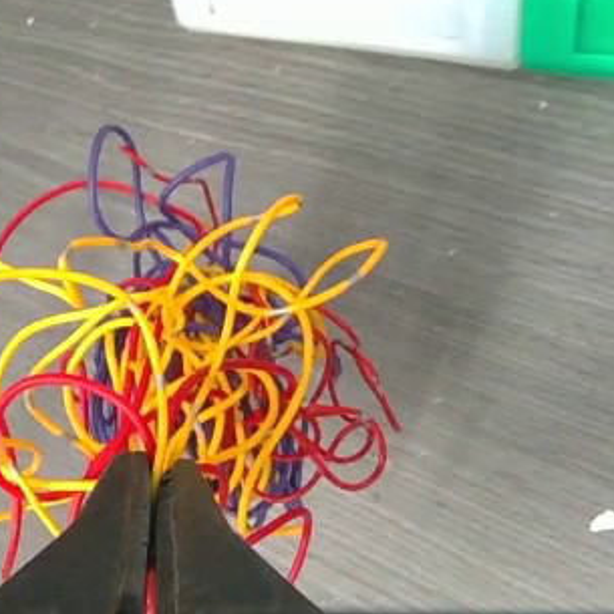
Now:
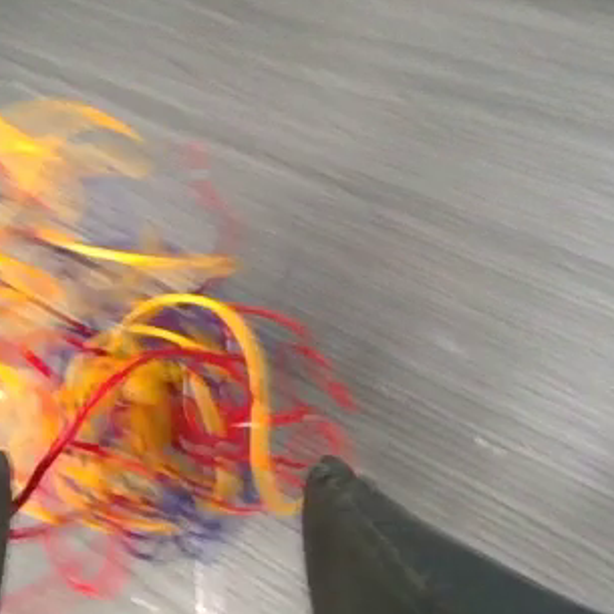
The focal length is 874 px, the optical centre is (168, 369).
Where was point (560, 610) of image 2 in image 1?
on the gripper
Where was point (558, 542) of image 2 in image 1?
[408, 533]
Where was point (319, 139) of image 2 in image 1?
[189, 190]
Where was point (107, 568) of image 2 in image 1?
hidden
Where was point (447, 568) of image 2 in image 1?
on the gripper
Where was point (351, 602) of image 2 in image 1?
on the gripper
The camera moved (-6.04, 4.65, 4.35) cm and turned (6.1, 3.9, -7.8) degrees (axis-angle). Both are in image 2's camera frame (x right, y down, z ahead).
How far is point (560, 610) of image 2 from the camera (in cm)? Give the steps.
Same point in image 1: it moves with the camera, so can't triangulate
Depth by eye ~ 8.1 cm
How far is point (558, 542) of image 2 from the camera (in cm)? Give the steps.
Same point in image 1: (408, 533)
Lens distortion: small
Without the rotation = (408, 533) rotated by (-6.1, -3.9, 7.8) degrees = (320, 656)
Shift in x = 320 - 558 = -238 px
Pixels from centre = 320 - 168 = 152 px
Depth = (focal length * move right - pixels from centre * move ahead) / shift = (874 * (-6.04) - 152 * 4.35) / (-238) = (-5278.96 - 661.2) / (-238) = -5940.16 / (-238) = 25.0 cm
